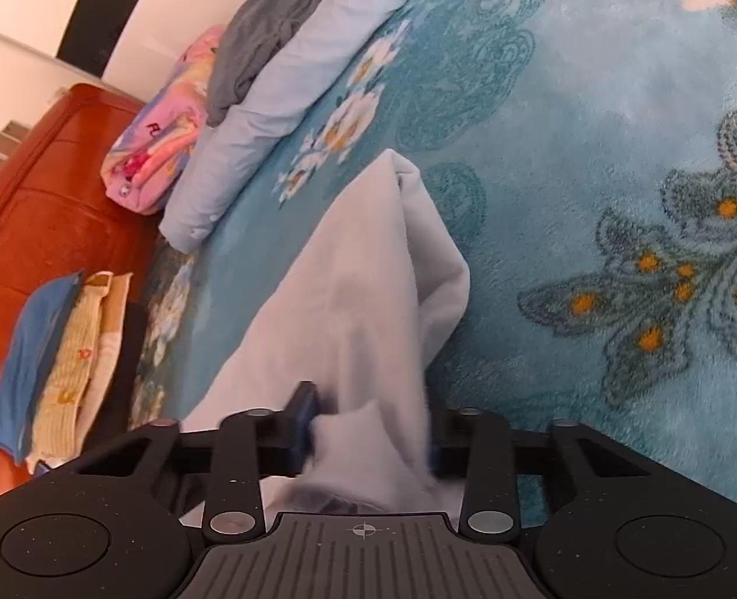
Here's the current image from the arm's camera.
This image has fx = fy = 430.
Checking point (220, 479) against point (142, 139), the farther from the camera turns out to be point (142, 139).
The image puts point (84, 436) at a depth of 58.1 cm.
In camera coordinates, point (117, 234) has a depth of 109.2 cm.
